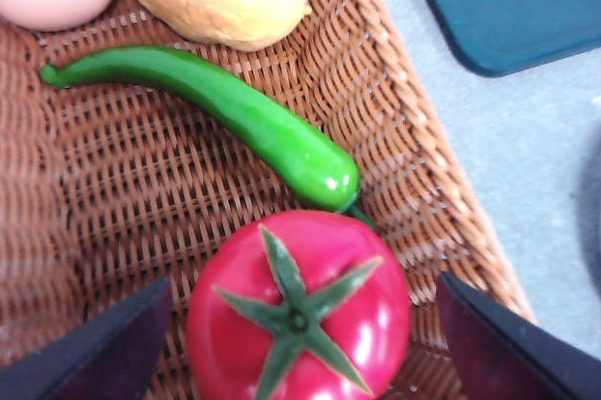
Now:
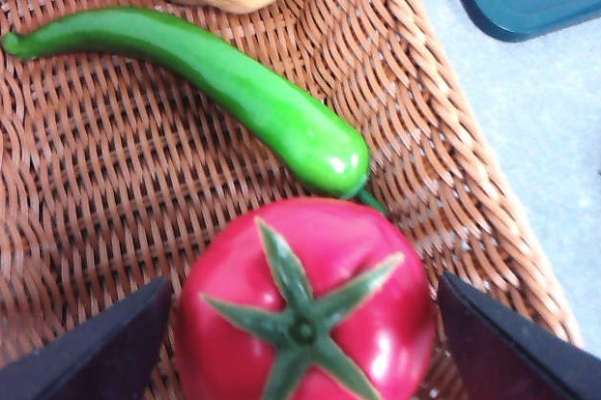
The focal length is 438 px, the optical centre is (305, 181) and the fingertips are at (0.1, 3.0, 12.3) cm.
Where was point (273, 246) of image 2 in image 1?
[274, 249]
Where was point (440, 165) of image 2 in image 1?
[419, 185]
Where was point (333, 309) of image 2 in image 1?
[323, 303]
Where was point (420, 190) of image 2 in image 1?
[403, 207]
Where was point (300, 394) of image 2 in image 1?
[294, 374]
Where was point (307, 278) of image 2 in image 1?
[301, 276]
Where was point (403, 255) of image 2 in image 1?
[382, 259]
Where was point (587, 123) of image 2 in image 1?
[560, 150]
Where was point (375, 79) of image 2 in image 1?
[365, 110]
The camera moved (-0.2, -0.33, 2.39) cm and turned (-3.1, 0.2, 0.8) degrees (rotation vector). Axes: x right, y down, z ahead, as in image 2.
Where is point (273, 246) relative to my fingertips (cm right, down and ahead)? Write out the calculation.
Match in image 1: (274, 249)
Lens distortion: small
Corrected for the turn = (274, 249) rotated by (3.1, -0.2, -0.8) degrees = (273, 225)
Disparity in y = 225 - 246 = -21 px
Pixels from centre = 225 - 181 = 44 px
Depth = (focal length × move down - pixels from centre × move ahead) / disparity = (438 × (-0.33) - 44 × 2.39) / (-21) = (-144.54 - 105.16) / (-21) = -249.7 / (-21) = 11.9 cm
Right of the camera = (x - centre x) × depth / focal length = (273 - 305) × 11.9 / 438 = -0.9 cm
Down from the camera = (y - centre y) × depth / focal length = (246 - 181) × 11.9 / 438 = 1.8 cm
Offset = (right, down, depth) - fingertips = (-0.9, 1.8, 11.9) - (0.1, 3.0, 12.3) = (-1.0, -1.2, -0.4) cm
Between the fingers? maybe
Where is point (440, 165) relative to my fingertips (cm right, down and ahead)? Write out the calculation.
Match in image 1: (419, 185)
Lens distortion: small
Corrected for the turn = (419, 185) rotated by (3.1, -0.2, -0.8) degrees = (417, 160)
Disparity in x = 417 - 440 = -23 px
Pixels from centre = 417 - 305 = 112 px
Depth = (focal length × move right - pixels from centre × move ahead) / disparity = (438 × (-0.2) - 112 × 2.39) / (-23) = (-87.6 - 267.68) / (-23) = -355.28 / (-23) = 15.4 cm
Right of the camera = (x - centre x) × depth / focal length = (440 - 305) × 15.4 / 438 = 4.7 cm
Down from the camera = (y - centre y) × depth / focal length = (165 - 181) × 15.4 / 438 = -0.6 cm
Offset = (right, down, depth) - fingertips = (4.7, -0.6, 15.4) - (0.1, 3.0, 12.3) = (4.6, -3.6, 3.1) cm
Between the fingers? no
